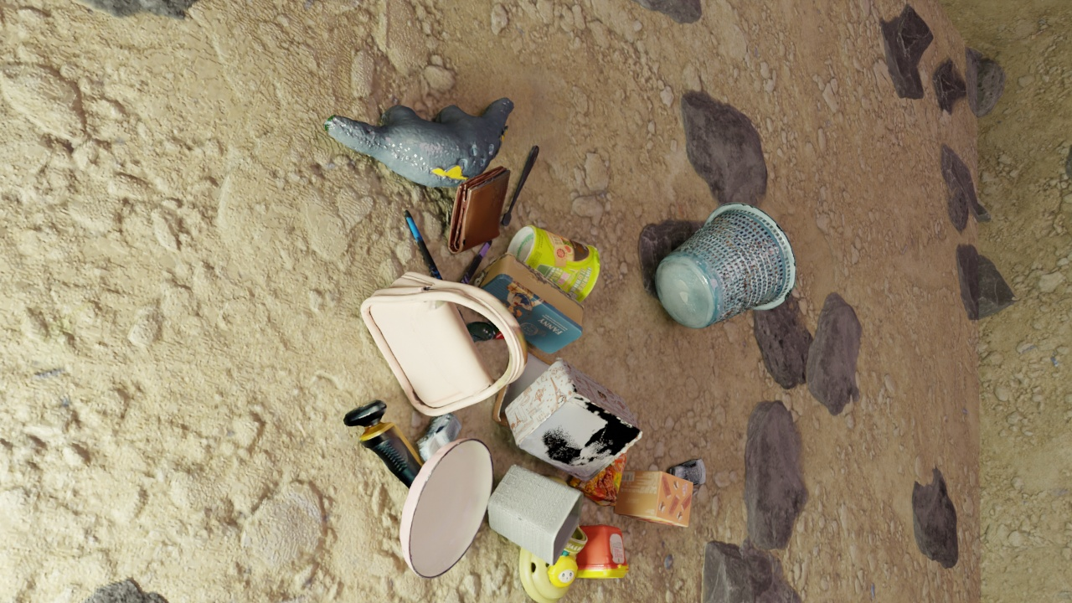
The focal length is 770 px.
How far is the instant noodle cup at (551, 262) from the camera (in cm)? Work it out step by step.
Opposite edges: (517, 231), (594, 285)
Actual size across the view ≈ 15.1 cm
Apparent size = √((594 - 517)² + (285 - 231)²) = 94 px
Distance from the camera = focal length · actual size / apparent size = 770 · 15.1 / 94 = 123.7 cm
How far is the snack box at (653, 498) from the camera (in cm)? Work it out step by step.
Opposite edges: (619, 490), (692, 503)
Actual size across the view ≈ 12.8 cm
Apparent size = √((692 - 619)² + (503 - 490)²) = 74 px
Distance from the camera = focal length · actual size / apparent size = 770 · 12.8 / 74 = 133.2 cm
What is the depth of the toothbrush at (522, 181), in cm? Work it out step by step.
Opposite edges: (537, 145), (502, 226)
Actual size across the view ≈ 14.5 cm
Apparent size = √((537 - 502)² + (226 - 145)²) = 88 px
Distance from the camera = focal length · actual size / apparent size = 770 · 14.5 / 88 = 126.9 cm
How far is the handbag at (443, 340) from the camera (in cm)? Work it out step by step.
Opposite edges: (408, 272), (484, 400)
Actual size across the view ≈ 19.3 cm
Apparent size = √((484 - 408)² + (400 - 272)²) = 149 px
Distance from the camera = focal length · actual size / apparent size = 770 · 19.3 / 149 = 99.7 cm
